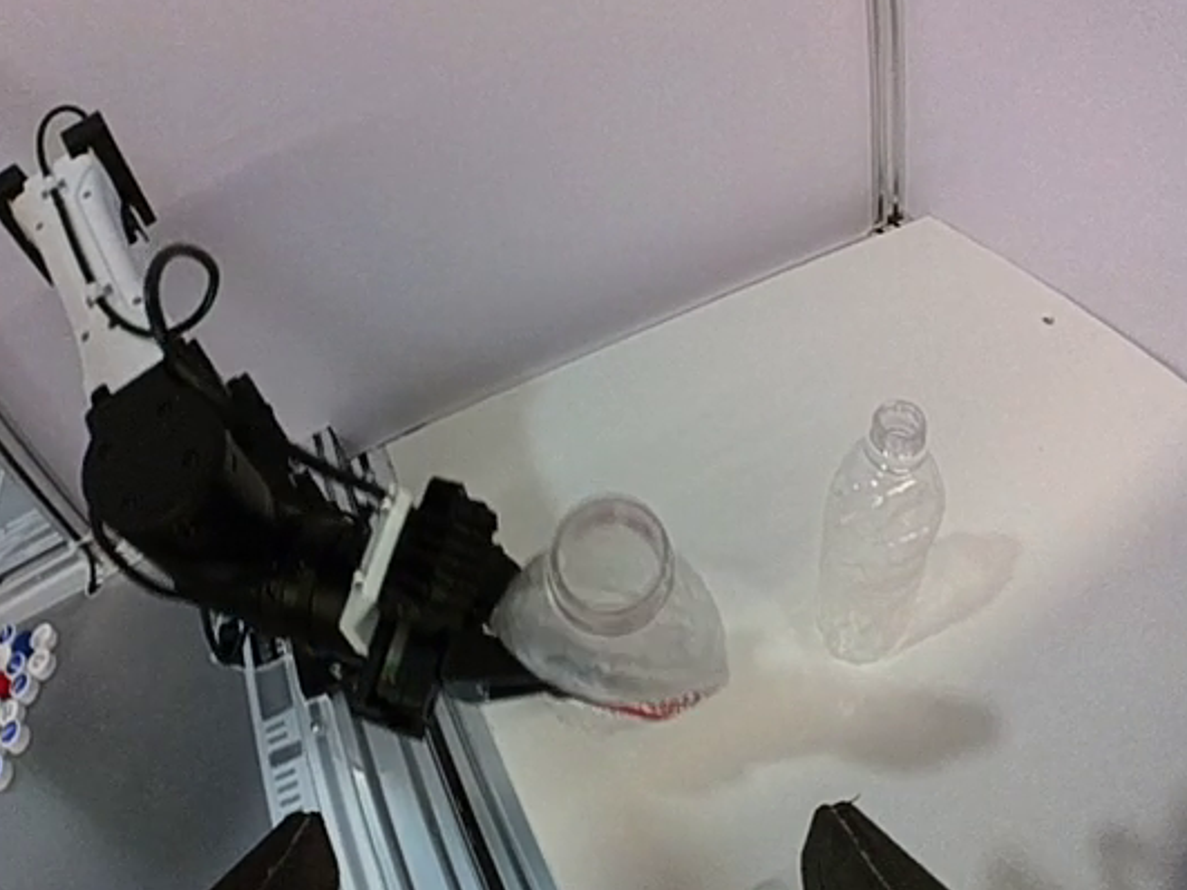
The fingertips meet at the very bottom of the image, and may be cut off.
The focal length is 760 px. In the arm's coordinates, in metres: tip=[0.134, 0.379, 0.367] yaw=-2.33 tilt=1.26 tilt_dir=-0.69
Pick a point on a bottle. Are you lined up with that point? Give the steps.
Bottle: at (886, 488)
Where the gripper would land if it went straight down: below the picture
Gap right in the picture ~ 0.123 m
Gap up in the picture ~ 0.216 m
Picture right, in the arm's axes = (cos(yaw), sin(yaw)) = (cos(-2.33), sin(-2.33)) = (-0.688, -0.725)
Picture up, in the arm's axes = (-sin(yaw), cos(yaw)) = (0.725, -0.688)
Move = gap right * picture right + gap up * picture up = 0.123 * (-0.688, -0.725) + 0.216 * (0.725, -0.688) = (0.072, -0.238) m
Target = tip + move = (0.134, 0.379) + (0.072, -0.238) = (0.206, 0.141) m
Distance to move = sqrt(0.072**2 + (-0.238)**2) = 0.249 m
Lined up (within 0.02 m)? 0.249 >= 0.02, so no
